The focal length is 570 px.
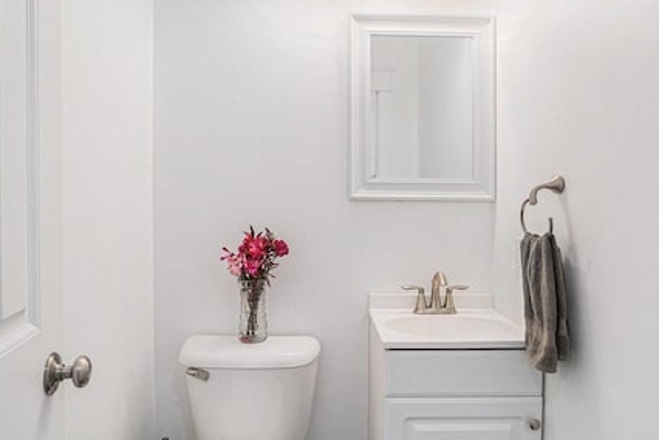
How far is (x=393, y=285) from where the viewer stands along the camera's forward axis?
2085mm

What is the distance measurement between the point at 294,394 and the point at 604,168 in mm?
1180

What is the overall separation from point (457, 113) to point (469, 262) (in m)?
0.55

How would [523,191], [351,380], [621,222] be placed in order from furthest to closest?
[351,380], [523,191], [621,222]

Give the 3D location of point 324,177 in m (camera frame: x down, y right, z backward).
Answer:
(-0.16, -0.02, -2.08)

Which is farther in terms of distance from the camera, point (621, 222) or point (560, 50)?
point (560, 50)

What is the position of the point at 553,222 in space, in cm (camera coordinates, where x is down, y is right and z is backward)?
(1, 61, -152)

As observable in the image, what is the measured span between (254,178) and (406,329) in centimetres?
76

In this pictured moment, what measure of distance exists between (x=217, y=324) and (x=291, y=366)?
391mm

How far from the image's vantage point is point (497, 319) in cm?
191

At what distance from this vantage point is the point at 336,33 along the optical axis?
6.73 feet

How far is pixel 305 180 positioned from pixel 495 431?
1.04 m

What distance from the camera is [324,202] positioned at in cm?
208

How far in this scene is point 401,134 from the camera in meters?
2.07

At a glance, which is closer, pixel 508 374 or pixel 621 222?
pixel 621 222

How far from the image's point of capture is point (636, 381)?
3.62ft

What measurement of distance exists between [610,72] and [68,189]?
127 cm

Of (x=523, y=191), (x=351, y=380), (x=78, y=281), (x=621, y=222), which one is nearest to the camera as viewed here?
(x=621, y=222)

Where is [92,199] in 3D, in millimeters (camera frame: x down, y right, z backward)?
(-55, -623, -1525)

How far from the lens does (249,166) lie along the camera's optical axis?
2074mm

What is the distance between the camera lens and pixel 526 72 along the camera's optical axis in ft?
5.68

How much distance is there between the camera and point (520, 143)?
1.80 metres

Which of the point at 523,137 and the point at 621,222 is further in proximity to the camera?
the point at 523,137
